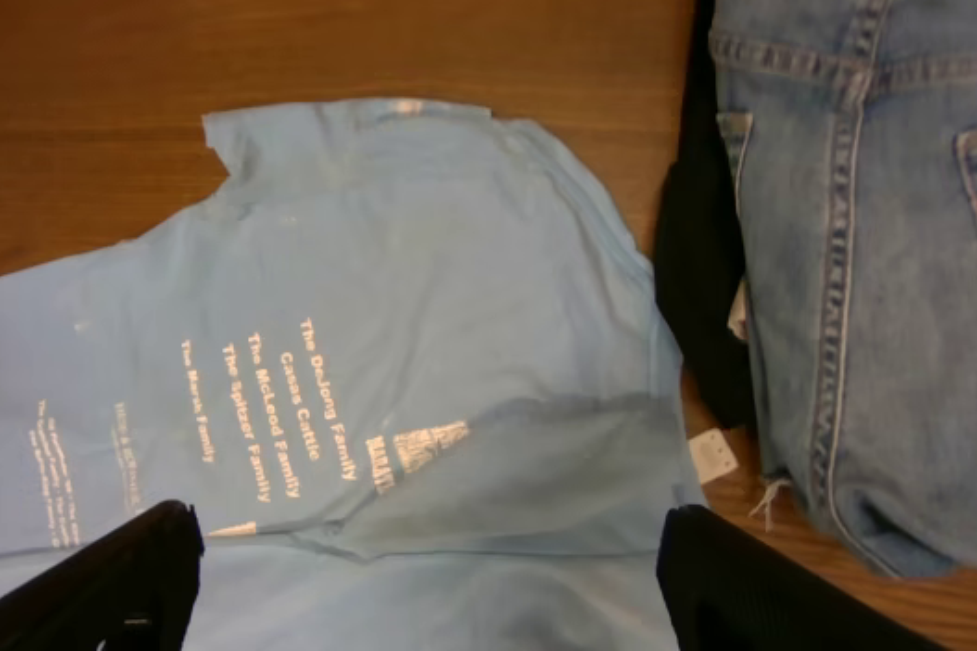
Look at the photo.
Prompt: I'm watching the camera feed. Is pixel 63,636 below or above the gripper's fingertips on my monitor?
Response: below

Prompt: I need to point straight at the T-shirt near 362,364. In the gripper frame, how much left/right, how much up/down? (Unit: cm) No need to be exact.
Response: 5 cm left; 13 cm down

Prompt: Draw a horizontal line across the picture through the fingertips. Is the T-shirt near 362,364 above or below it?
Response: above

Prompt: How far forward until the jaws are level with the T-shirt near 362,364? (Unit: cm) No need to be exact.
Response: 28 cm

